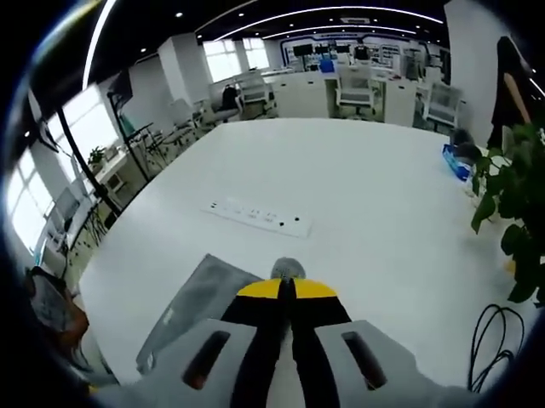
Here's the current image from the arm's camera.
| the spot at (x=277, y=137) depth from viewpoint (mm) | 687 |
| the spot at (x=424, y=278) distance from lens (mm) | 216 |
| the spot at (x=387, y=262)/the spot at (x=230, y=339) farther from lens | spot at (x=387, y=262) |
